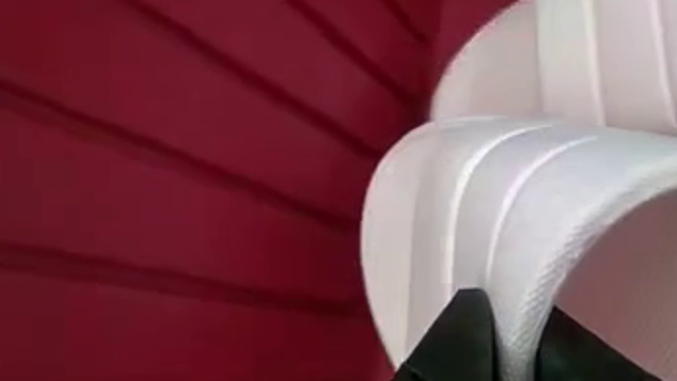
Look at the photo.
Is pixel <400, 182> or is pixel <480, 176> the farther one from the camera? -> pixel <400, 182>
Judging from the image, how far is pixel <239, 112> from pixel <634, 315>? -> 13.0 centimeters
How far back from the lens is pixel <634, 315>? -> 13.5 centimeters
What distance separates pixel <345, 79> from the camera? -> 24.9 centimeters
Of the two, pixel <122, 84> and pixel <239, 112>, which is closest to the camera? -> pixel <122, 84>
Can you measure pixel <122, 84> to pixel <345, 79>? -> 9.9 centimeters
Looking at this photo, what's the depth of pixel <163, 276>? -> 18.5 centimeters
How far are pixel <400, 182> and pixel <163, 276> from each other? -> 7.1 centimeters
